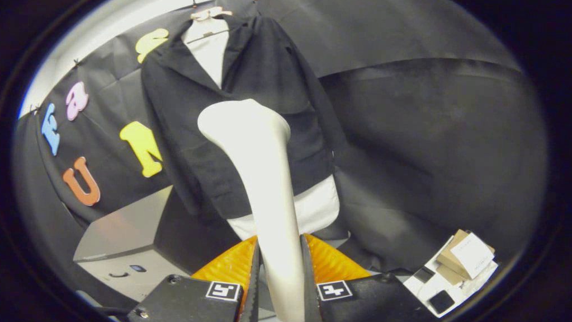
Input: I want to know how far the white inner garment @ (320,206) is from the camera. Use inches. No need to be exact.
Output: Close to 23 in.
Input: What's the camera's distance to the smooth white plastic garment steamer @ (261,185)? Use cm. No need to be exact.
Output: I'd say 14 cm.
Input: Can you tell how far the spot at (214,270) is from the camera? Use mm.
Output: It's roughly 81 mm from the lens.
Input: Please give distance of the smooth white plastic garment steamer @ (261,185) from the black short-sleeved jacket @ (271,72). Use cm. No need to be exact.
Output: Straight line: 41 cm.
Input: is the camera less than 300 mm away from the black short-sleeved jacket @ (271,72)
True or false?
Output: false
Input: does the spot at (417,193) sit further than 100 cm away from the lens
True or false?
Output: false
